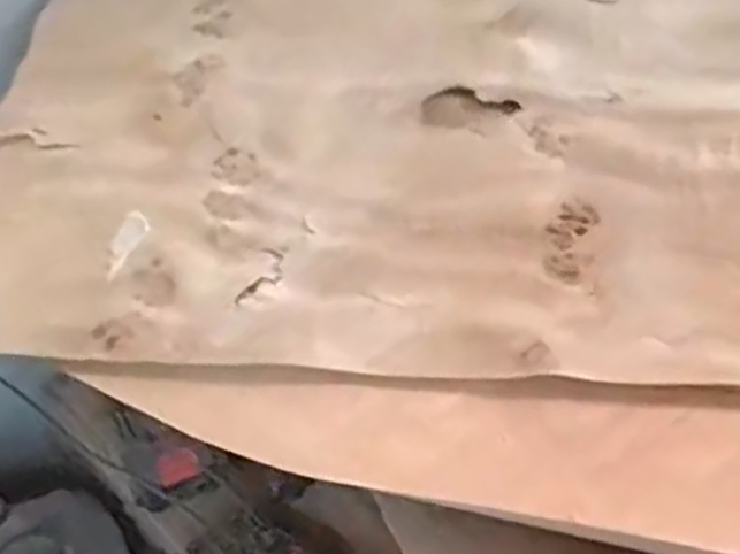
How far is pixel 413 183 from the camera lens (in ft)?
1.484

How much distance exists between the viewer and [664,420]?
352 mm

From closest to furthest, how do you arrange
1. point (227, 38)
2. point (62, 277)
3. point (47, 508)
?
1. point (62, 277)
2. point (227, 38)
3. point (47, 508)

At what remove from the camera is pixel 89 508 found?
2.398 ft

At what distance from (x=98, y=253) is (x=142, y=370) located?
86 mm

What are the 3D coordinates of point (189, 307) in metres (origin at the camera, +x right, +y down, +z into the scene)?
(-0.087, 0.016, 0.440)

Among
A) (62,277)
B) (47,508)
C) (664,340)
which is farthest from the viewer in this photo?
(47,508)

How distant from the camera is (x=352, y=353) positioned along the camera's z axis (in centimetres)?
40.7

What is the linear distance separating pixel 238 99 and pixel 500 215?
175 millimetres

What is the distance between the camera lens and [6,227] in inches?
20.25

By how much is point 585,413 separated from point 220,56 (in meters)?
0.310

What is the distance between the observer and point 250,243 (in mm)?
456

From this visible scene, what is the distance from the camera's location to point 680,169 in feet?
1.380

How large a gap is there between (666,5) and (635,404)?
0.238m

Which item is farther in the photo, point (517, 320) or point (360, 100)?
point (360, 100)

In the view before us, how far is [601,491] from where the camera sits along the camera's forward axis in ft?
1.103

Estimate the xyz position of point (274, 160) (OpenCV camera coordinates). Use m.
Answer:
(-0.050, -0.060, 0.489)

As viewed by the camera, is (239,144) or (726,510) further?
(239,144)

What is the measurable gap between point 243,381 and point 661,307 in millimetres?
191

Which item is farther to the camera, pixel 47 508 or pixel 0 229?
pixel 47 508

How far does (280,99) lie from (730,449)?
30.4cm

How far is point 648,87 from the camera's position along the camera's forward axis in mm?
453

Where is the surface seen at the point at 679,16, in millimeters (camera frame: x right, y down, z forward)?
(164, -136, 480)
